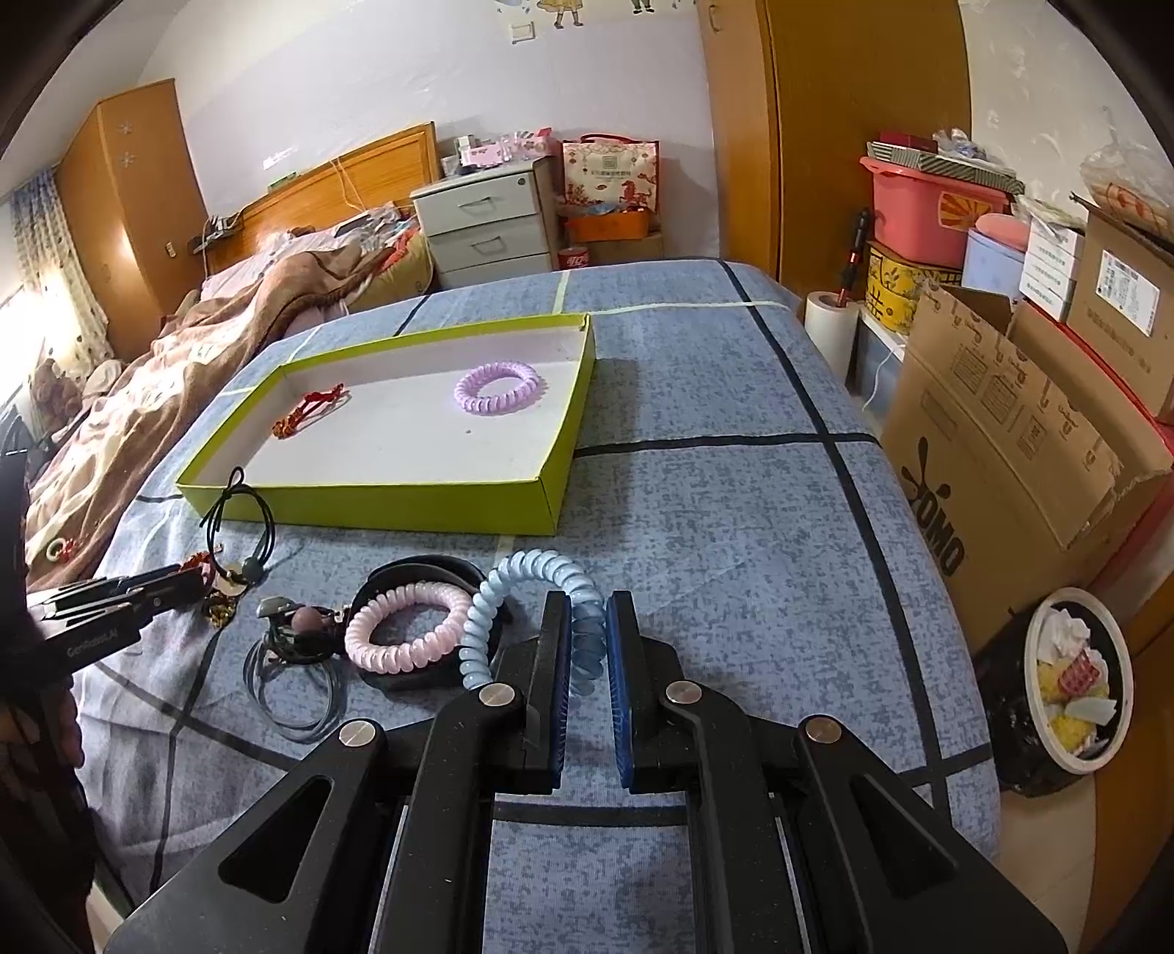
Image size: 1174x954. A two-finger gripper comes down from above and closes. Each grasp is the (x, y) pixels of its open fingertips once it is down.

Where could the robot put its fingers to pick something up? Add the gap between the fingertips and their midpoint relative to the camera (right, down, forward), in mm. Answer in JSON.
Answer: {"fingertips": [[380, 562], [423, 722]], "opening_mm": 78, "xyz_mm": [-72, 54, 158]}

